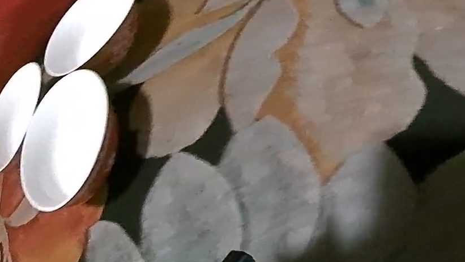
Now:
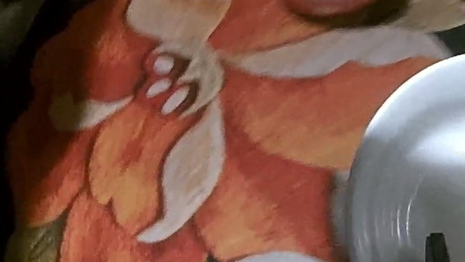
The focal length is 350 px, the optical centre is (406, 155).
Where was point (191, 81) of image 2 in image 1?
out of view
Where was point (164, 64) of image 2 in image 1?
out of view
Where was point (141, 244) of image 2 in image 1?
out of view
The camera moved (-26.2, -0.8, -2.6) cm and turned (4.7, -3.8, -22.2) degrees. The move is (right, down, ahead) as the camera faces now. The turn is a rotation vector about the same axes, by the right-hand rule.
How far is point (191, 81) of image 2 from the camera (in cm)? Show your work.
Same point in image 1: out of view, so can't triangulate
Estimated depth ≈ 20.1 cm
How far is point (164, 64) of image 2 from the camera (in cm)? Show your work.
Same point in image 1: out of view, so can't triangulate
Estimated depth ≈ 20.2 cm
